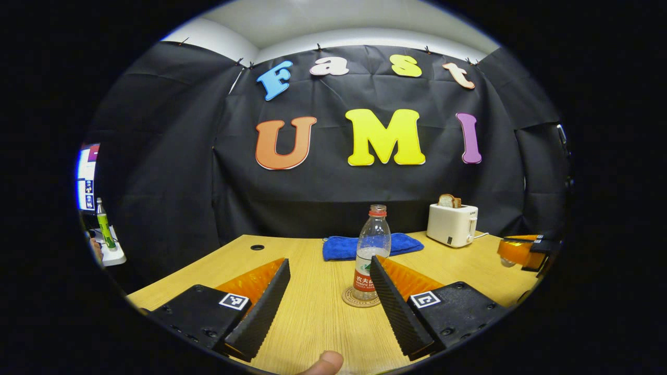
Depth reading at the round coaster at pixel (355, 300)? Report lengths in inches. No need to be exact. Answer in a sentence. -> It's about 10 inches away.
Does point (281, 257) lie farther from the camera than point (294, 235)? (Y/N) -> N.
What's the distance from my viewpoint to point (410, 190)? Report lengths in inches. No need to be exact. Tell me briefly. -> 25 inches from the camera.
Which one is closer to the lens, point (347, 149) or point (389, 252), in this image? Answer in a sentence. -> Pretty sure it's point (389, 252).
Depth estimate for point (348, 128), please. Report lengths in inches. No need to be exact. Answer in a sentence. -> I'd estimate 26 inches.
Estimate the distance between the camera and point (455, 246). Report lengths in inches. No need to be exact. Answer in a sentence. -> It's roughly 17 inches from the lens.
